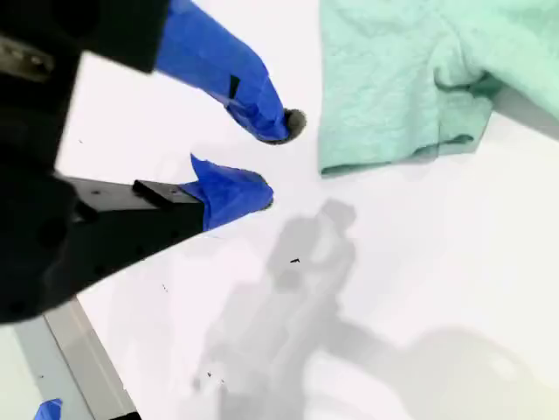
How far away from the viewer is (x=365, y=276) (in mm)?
156

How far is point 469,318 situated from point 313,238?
0.07m

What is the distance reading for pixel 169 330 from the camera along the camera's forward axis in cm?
21.7

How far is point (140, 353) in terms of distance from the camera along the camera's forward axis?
0.22 meters

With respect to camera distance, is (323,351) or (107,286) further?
(107,286)

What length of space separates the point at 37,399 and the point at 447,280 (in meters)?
0.29

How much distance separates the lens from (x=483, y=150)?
0.14m

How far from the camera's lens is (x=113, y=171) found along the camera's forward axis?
29.9cm

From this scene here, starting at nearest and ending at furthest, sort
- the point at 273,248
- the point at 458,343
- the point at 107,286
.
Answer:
the point at 458,343
the point at 273,248
the point at 107,286

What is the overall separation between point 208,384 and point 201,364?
1.1 cm

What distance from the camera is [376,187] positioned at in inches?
6.50

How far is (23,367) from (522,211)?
333 millimetres

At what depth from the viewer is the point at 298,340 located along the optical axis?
166 mm

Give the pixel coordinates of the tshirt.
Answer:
(410, 79)

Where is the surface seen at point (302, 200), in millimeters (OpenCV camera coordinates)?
(2, -1, 186)

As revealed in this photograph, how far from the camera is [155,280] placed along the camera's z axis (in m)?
0.24

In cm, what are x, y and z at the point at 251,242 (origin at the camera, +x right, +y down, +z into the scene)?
(-2.5, 2.4, 19.8)

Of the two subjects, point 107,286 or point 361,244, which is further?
point 107,286
